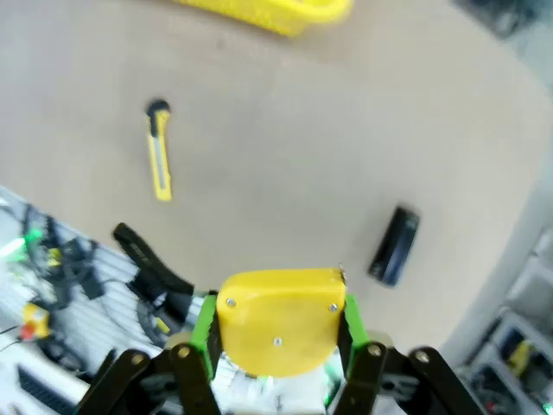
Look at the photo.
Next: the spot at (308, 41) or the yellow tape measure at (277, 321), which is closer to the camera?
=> the yellow tape measure at (277, 321)
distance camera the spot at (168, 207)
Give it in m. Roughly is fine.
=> 0.45m
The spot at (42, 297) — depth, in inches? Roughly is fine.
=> 25in
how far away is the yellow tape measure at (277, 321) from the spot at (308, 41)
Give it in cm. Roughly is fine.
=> 40cm
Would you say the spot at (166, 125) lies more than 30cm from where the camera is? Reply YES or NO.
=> YES
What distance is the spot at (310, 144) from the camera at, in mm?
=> 432mm
